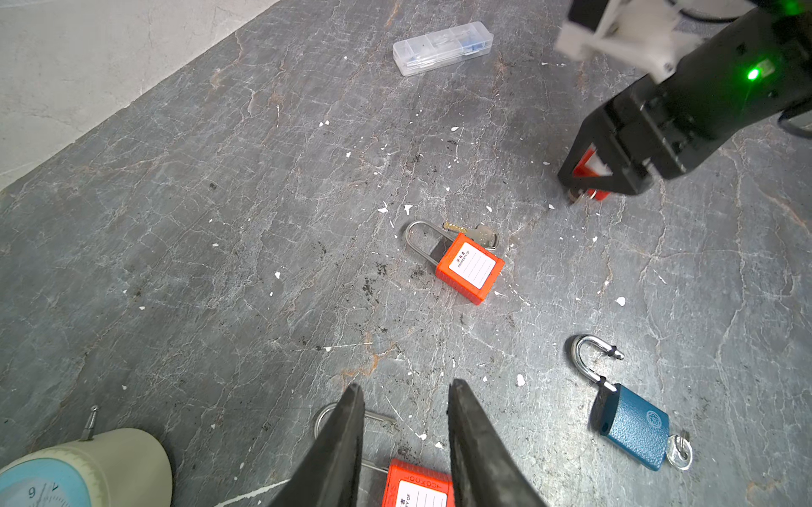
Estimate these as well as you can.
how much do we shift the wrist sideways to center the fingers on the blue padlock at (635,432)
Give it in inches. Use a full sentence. Taken left-right from the claw, the blue padlock at (635,432) is located 6.2 in right.
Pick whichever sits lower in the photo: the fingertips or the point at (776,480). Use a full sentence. In the photo, the point at (776,480) appears lower than the fingertips.
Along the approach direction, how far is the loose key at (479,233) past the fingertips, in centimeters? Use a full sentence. Along the tool axis, the loose key at (479,233) sits beyond the tool tip by 18.2 cm.
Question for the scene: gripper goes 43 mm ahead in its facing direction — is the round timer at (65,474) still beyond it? no
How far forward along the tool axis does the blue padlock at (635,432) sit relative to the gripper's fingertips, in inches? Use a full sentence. Looking down the gripper's axis, the fingertips are behind the blue padlock at (635,432) by 2.2 in.
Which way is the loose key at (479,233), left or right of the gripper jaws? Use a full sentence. The loose key at (479,233) lies to the gripper's right.
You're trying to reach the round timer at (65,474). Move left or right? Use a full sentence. In the photo, the round timer at (65,474) is found to the left of the gripper.
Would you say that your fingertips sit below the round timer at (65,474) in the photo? No.
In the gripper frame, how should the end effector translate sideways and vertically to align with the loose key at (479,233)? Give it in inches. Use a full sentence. The sideways and vertical offset from the gripper's axis to the loose key at (479,233) is 2.9 in right and 1.1 in down.
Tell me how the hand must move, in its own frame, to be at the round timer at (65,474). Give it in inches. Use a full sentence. The fingertips will meet the round timer at (65,474) after a gripper-frame move of 7.1 in left, 3.4 in down and 1.0 in forward.
